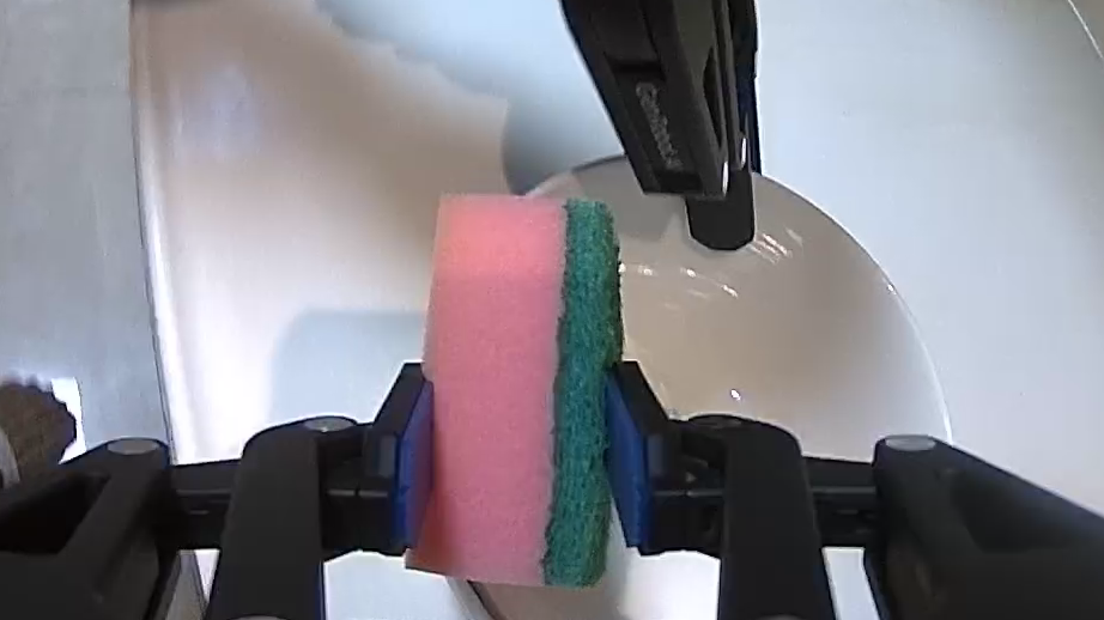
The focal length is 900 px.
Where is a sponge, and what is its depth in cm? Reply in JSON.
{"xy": [521, 323], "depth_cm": 13.3}
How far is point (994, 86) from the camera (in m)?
0.468
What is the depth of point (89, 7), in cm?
123.7
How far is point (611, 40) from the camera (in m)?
0.145
